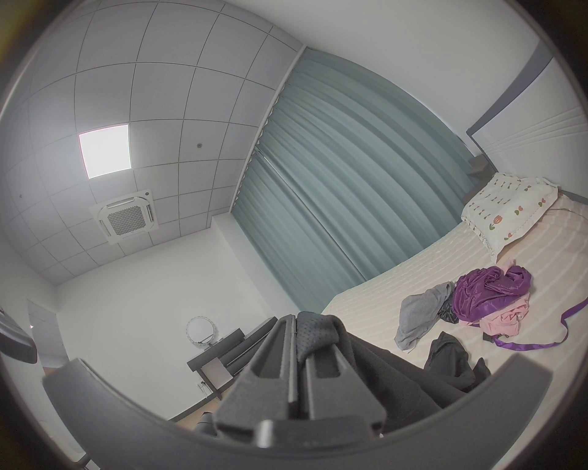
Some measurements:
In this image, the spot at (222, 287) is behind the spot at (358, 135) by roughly 1.5 m.
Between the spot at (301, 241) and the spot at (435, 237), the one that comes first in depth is the spot at (435, 237).
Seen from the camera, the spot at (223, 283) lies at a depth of 2.9 m.
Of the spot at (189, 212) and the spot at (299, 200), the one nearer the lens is the spot at (299, 200).
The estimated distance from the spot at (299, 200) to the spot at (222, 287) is 2.2 m.
